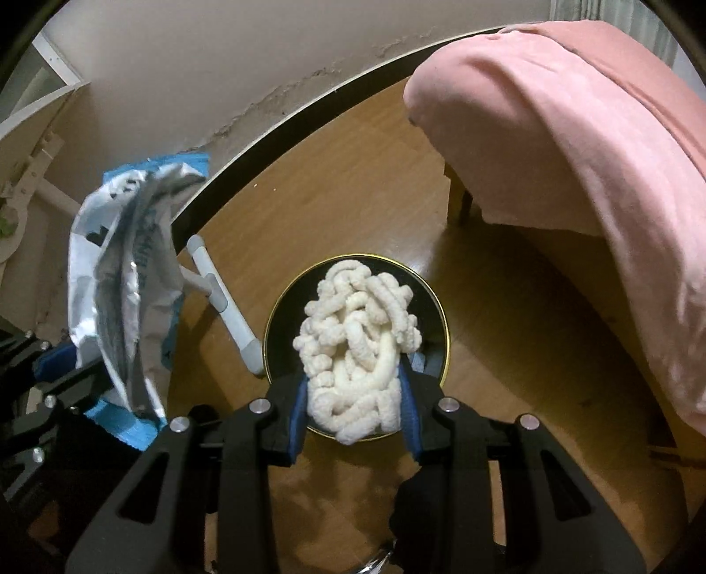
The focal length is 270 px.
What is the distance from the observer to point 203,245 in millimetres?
766

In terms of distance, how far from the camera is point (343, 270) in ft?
0.441

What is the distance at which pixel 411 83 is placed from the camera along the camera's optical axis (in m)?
0.270

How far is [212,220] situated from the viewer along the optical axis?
0.815 m

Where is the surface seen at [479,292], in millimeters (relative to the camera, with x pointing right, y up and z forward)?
(285, -4, 585)

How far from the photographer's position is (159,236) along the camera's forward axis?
0.103 metres

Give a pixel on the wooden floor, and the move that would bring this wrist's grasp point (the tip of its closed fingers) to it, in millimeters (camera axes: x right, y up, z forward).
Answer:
(353, 176), offset (-10, 369, 624)

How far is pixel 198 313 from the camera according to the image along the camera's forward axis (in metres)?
0.707

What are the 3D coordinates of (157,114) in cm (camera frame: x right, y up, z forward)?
(-52.0, 46.2, 45.7)

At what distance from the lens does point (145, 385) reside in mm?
84

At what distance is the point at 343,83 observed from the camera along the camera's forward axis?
2.546 ft

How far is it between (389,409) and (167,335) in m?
0.107

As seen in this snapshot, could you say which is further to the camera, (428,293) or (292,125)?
(292,125)

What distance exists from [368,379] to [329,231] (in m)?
0.643

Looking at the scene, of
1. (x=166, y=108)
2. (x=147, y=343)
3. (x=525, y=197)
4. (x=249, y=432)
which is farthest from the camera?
(x=166, y=108)

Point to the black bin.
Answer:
(435, 309)

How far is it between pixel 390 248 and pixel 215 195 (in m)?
0.603

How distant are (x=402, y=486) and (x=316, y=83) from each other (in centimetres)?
116.9

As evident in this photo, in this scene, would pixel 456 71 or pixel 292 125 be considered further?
pixel 292 125
